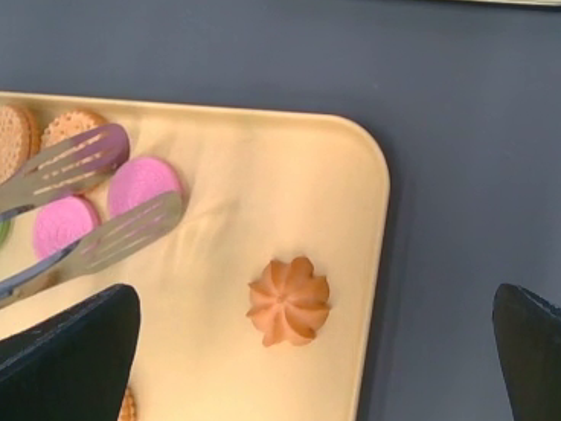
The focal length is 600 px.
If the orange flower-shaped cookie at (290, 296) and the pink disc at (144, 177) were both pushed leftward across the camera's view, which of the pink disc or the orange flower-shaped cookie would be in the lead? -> The pink disc
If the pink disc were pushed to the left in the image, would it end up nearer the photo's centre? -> No
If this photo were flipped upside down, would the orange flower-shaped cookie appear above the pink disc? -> Yes
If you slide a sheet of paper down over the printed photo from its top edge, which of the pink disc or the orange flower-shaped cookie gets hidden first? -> The pink disc
